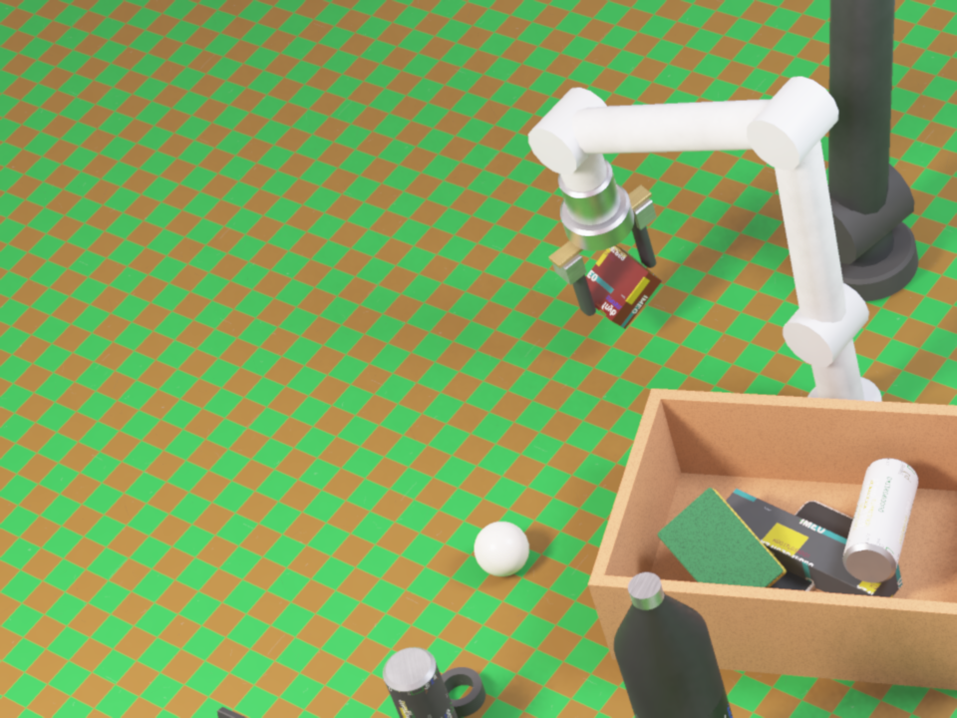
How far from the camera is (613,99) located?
3650mm

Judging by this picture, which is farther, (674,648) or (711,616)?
(711,616)

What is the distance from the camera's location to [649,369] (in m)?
3.327

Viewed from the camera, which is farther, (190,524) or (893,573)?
(190,524)

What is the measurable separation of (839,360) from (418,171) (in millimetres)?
730

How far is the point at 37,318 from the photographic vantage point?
3.618 metres

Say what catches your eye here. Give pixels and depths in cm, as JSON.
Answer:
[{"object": "sponge", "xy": [719, 545], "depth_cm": 303.6}, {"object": "can", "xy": [880, 521], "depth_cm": 299.2}]

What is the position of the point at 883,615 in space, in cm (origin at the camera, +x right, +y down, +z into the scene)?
(38.5, 24.4, 288.2)

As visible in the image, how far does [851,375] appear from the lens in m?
3.131

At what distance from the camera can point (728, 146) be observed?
2939mm

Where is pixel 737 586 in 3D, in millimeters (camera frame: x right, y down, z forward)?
(250, 220, 2933)

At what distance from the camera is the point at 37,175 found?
3.804 metres

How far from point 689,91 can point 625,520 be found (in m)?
0.769

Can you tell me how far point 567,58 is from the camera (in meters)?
3.722

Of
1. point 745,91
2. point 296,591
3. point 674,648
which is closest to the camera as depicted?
point 674,648

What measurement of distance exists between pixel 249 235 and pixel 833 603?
1.034 metres

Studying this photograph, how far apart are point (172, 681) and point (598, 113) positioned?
742mm

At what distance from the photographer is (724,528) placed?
119.54 inches
